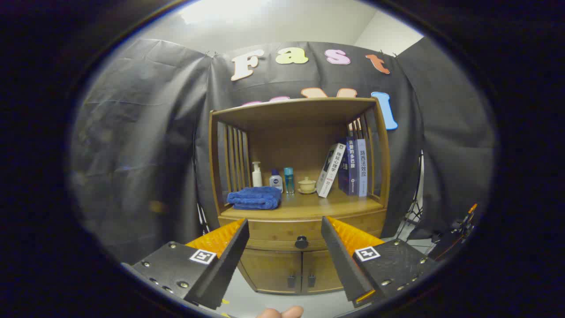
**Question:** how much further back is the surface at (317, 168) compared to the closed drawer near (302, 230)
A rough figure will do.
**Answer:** 35 centimeters.

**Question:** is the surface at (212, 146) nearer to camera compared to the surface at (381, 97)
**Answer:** Yes.

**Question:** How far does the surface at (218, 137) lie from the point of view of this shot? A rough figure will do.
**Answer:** 81 centimeters.

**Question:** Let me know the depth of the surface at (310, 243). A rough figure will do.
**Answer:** 38 centimeters.

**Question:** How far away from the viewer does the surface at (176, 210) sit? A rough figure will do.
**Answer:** 62 centimeters.

